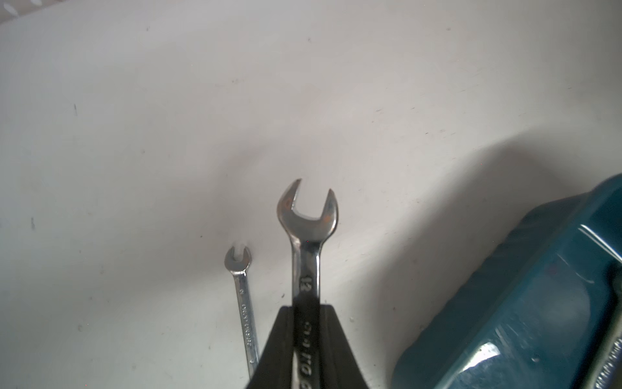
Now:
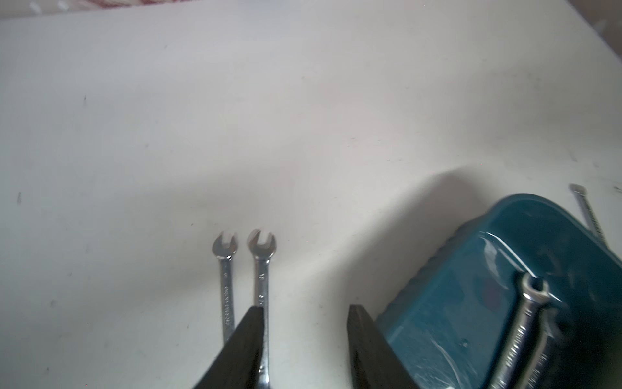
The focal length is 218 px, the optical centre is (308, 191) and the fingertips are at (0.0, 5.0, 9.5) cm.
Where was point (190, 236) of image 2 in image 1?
[201, 248]
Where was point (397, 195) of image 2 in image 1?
[438, 179]
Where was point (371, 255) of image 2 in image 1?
[409, 257]
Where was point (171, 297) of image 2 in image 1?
[188, 318]
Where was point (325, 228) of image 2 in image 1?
[350, 229]
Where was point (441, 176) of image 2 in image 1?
[495, 149]
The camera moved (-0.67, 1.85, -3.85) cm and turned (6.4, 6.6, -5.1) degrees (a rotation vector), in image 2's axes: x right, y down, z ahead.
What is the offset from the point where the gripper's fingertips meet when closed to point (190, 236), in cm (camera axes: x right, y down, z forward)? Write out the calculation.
In image 1: (201, 248)
Lens distortion: small
Without the rotation = (201, 248) rotated by (-6.4, -6.6, 5.1) degrees = (157, 268)
Parallax in x = 157 - 190 = -33 px
Pixels from centre = 157 - 308 = -151 px
Depth = (focal length * move right - pixels from centre * move ahead) / parallax = (218 * (-0.67) - (-151) * (-3.85)) / (-33) = (-146.06 - 581.35) / (-33) = -727.41 / (-33) = 22.0 cm
Right of the camera: about -11.9 cm
Down from the camera: about 4.3 cm
From the fingertips = (right, down, depth) - fingertips = (-11.9, 4.3, 22.0) - (0.0, 5.0, 9.5) = (-11.9, -0.7, 12.5) cm
Between the fingers? no
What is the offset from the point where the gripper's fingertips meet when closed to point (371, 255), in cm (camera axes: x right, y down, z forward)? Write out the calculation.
In image 1: (409, 257)
Lens distortion: small
Without the rotation = (409, 257) rotated by (-6.4, -6.6, 5.1) degrees = (376, 289)
Parallax in y = 289 - 255 = 34 px
Pixels from centre = 289 - 191 = 98 px
Depth = (focal length * move down - pixels from centre * move ahead) / parallax = (218 * 1.85 - 98 * (-3.85)) / 34 = (403.3 - (-377.3)) / 34 = 780.6 / 34 = 23.0 cm
Right of the camera: about 6.6 cm
Down from the camera: about 6.3 cm
From the fingertips = (right, down, depth) - fingertips = (6.6, 6.3, 23.0) - (0.0, 5.0, 9.5) = (6.6, 1.3, 13.5) cm
Between the fingers? no
